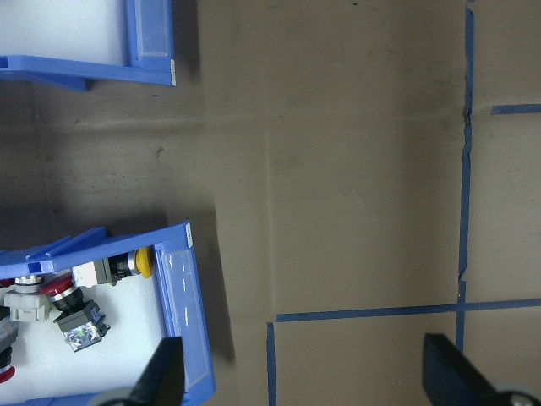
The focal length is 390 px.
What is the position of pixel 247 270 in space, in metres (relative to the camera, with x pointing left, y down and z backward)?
(0.032, 0.081, -0.466)

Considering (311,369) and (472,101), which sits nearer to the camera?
(472,101)

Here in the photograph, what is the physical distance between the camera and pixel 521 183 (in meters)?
0.462

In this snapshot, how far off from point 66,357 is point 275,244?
0.281 metres

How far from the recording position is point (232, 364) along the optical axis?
48.4 centimetres

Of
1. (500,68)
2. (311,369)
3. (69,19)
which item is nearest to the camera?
(69,19)

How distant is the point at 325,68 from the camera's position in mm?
433

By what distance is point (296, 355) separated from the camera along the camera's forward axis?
0.486 meters

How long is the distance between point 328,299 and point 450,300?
0.153 meters

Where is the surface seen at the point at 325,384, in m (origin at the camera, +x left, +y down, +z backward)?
(-0.066, 0.230, -0.493)

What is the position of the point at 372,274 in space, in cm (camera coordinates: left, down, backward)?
(-11.9, 8.7, -47.3)

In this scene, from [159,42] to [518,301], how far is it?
510 millimetres

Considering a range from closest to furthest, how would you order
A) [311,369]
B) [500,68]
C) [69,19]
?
1. [69,19]
2. [500,68]
3. [311,369]

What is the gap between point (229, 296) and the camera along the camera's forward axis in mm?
470

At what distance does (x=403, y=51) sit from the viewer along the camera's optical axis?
17.07 inches

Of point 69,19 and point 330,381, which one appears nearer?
point 69,19

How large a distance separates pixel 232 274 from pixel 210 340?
89 millimetres

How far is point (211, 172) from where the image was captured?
446 mm

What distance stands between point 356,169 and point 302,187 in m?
0.066

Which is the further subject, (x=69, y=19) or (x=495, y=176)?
(x=495, y=176)

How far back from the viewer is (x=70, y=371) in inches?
18.23

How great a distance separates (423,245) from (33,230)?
45.7 cm

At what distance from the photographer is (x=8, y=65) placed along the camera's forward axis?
0.294 metres
